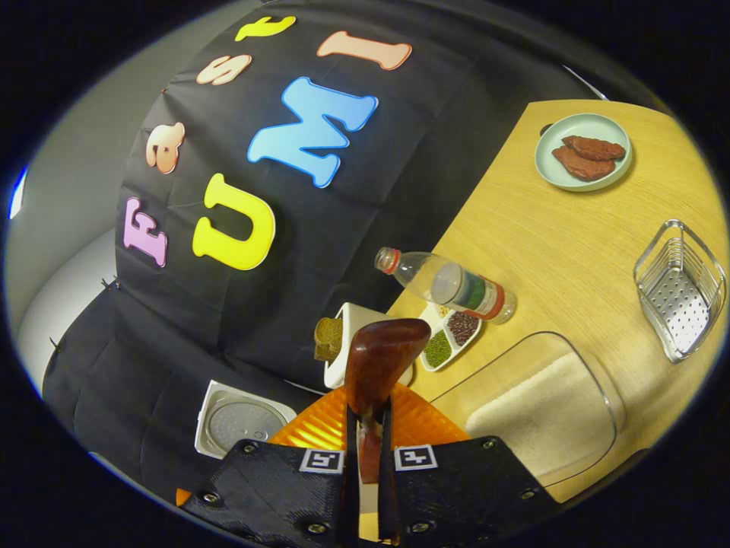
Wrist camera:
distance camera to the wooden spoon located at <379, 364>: 8.6 centimetres
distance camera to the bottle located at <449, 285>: 29.8 centimetres
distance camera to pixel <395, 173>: 61.4 centimetres
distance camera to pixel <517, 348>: 29.5 centimetres
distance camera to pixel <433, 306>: 54.5 centimetres
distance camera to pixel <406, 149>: 57.3 centimetres
